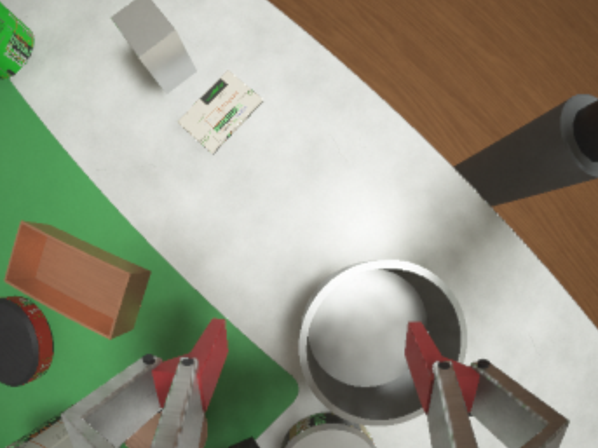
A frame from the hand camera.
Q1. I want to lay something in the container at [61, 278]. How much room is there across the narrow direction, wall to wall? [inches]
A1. 2.0

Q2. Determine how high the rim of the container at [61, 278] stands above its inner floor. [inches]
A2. 1.8

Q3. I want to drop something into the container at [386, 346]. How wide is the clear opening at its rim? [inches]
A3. 4.3

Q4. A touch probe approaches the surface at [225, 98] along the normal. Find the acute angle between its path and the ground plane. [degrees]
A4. 90

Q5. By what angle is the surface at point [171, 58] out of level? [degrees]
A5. 90

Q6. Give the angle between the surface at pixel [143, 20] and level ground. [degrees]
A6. 0

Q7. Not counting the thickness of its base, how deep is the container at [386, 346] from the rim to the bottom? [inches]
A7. 2.8

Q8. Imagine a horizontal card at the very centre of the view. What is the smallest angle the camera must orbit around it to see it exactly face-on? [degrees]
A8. 4

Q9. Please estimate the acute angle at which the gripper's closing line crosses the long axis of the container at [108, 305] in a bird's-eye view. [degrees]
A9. 19

